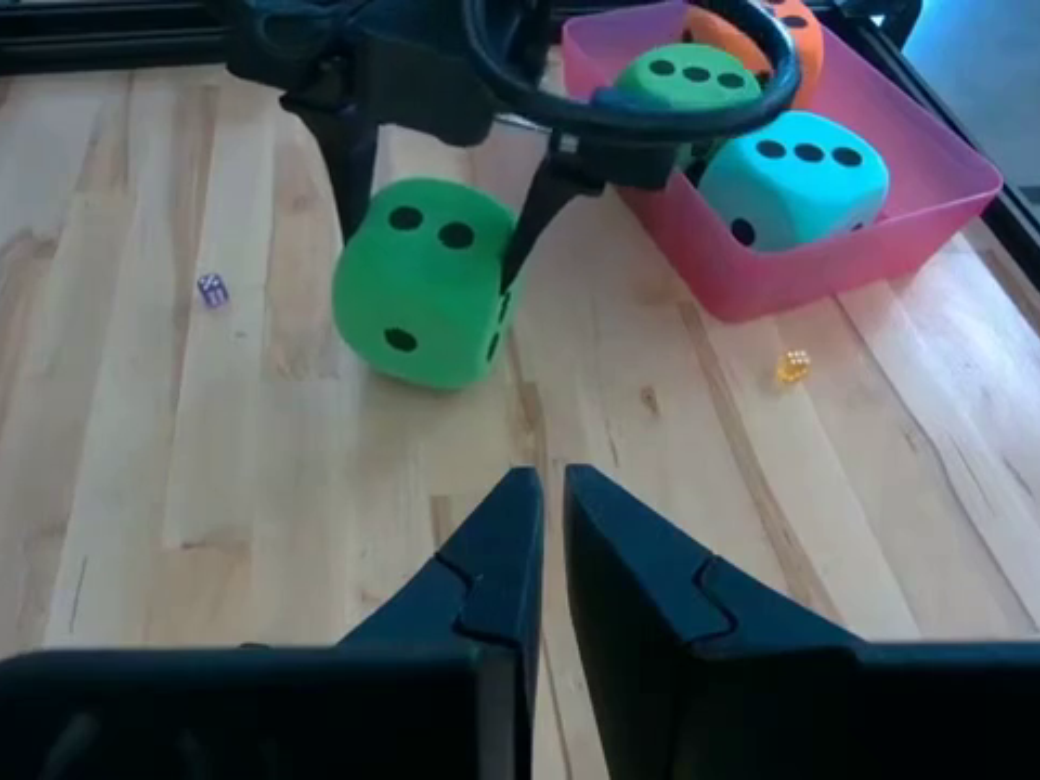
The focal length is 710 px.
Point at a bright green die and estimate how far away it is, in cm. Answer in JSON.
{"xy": [425, 282], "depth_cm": 32.9}
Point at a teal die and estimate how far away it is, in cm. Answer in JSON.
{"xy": [794, 178], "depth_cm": 38.4}
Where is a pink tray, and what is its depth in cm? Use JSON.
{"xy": [848, 274], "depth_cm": 42.8}
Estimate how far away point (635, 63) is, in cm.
44.7
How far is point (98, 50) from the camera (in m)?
0.561
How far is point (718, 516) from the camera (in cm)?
35.8
